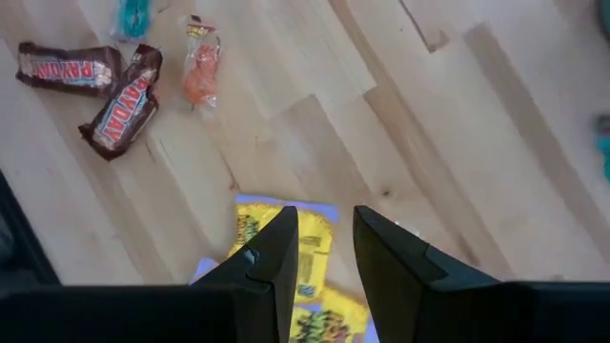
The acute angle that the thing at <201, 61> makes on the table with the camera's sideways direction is 87 deg.
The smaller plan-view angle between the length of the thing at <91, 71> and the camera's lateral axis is 6 deg.
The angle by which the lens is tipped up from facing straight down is 7 deg.
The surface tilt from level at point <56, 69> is 14 deg.
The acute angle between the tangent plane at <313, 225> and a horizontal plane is 14 deg.
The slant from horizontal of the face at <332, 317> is 5 deg.
